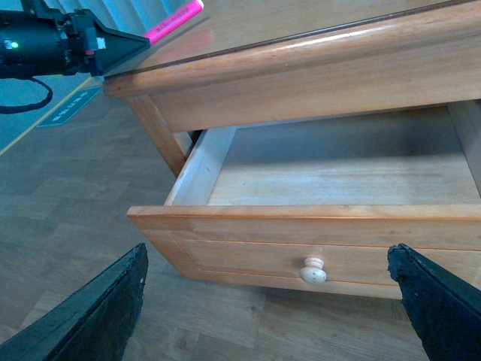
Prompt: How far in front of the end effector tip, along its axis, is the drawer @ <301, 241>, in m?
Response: about 0.129m

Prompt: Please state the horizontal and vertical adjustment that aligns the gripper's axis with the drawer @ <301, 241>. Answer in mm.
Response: right: 45mm / down: 106mm

